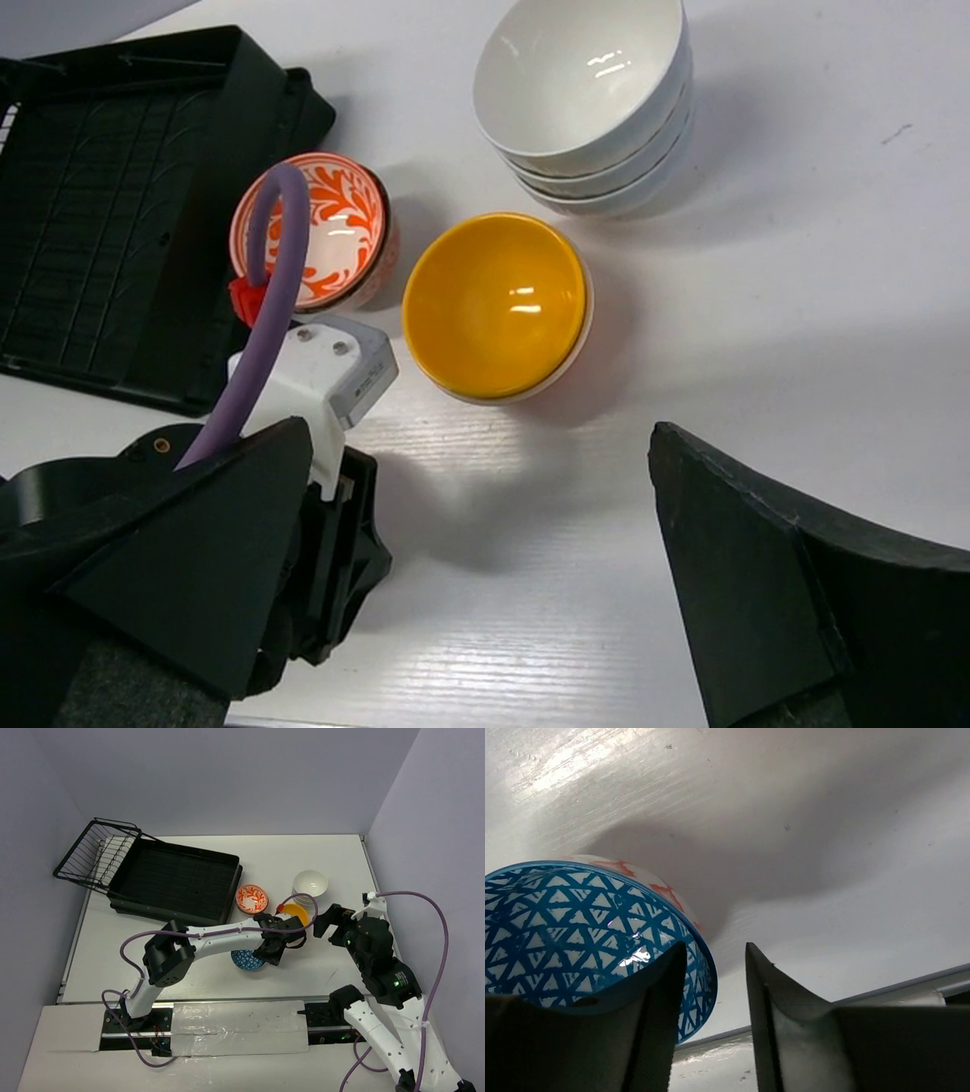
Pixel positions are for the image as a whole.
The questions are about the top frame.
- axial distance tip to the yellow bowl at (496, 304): 19.1 centimetres
